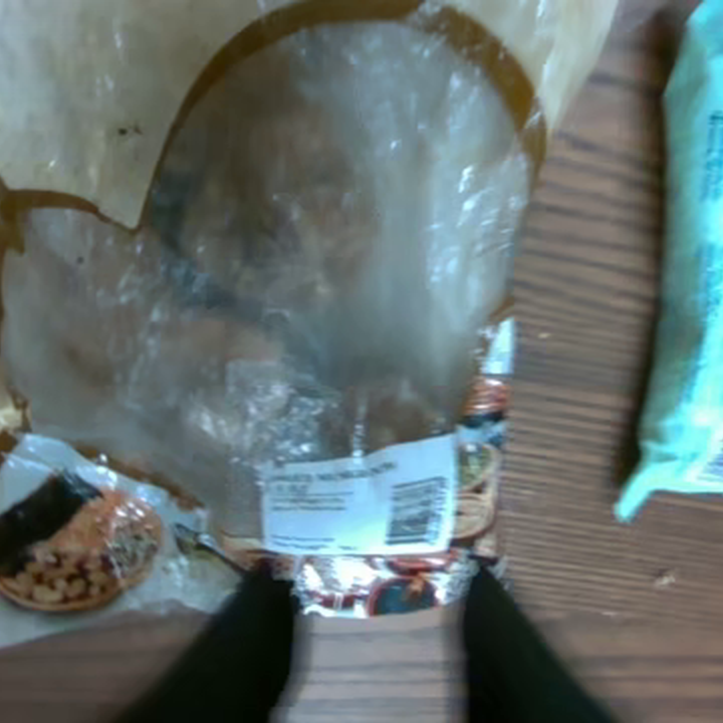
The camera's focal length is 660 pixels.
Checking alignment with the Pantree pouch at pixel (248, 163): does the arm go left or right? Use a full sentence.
Horizontally, the Pantree pouch at pixel (248, 163) is offset from the gripper to the left.
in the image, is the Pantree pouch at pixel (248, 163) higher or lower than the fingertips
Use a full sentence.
The Pantree pouch at pixel (248, 163) is higher in the image.
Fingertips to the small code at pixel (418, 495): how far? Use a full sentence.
The small code at pixel (418, 495) sits 0.073 m from the gripper's fingertips.
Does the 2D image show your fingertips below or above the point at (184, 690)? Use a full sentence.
The fingertips appear above the point at (184, 690) in the 2D image.
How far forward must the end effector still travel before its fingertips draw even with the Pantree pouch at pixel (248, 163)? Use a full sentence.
Depth-wise, along the approach, the Pantree pouch at pixel (248, 163) lies in front of the fingers by 0.054 m.
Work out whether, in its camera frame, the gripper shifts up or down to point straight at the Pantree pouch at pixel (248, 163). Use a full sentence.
In the gripper's camera frame, the direction toward the Pantree pouch at pixel (248, 163) is up.
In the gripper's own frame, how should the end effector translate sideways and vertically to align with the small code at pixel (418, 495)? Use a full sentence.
The alignment correction needed for the small code at pixel (418, 495) in the tool frame is 0.017 m right and 0.031 m down.
